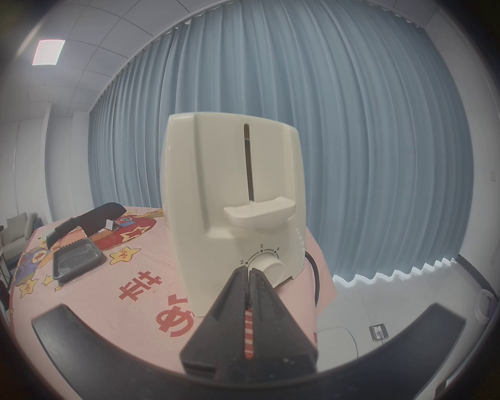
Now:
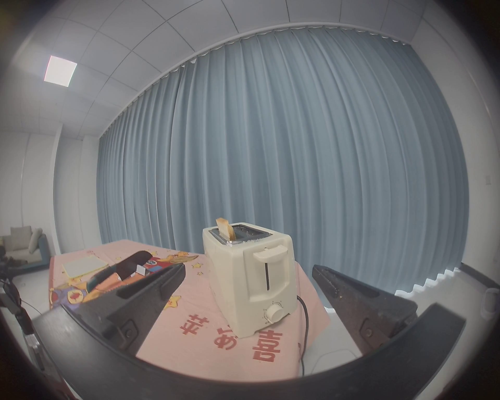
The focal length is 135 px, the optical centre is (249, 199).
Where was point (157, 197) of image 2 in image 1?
[146, 162]
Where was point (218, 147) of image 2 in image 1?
[210, 102]
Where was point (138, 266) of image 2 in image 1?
[108, 221]
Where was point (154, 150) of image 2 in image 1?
[143, 114]
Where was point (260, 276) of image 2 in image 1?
[231, 174]
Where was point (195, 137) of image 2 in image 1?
[186, 94]
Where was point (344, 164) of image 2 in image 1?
[350, 124]
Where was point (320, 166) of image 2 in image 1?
[324, 123]
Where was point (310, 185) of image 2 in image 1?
[312, 143]
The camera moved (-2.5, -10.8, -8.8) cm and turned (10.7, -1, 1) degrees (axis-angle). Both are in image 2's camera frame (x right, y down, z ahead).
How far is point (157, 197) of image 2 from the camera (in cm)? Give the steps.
In image 1: (146, 162)
Lens distortion: too large to triangulate
Estimated depth ≈ 126.8 cm
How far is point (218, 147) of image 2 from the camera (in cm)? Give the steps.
In image 1: (210, 102)
Lens distortion: too large to triangulate
Estimated depth ≈ 105.6 cm
